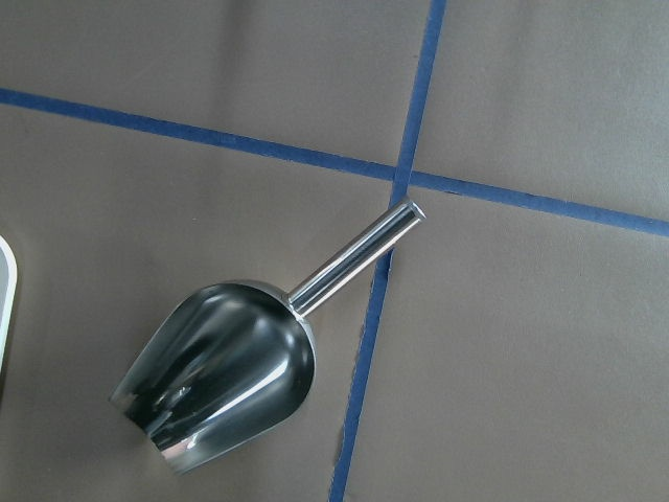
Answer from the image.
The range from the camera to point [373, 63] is 32.7 cm.
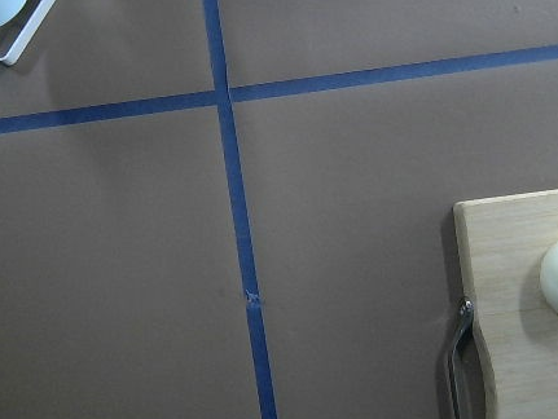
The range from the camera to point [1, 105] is 38.2 cm.
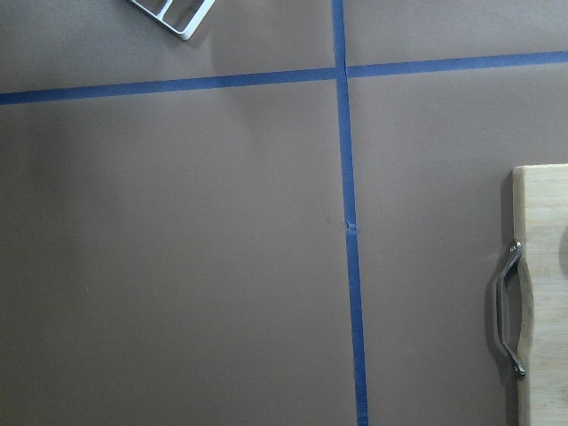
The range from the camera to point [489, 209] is 35.5 cm.
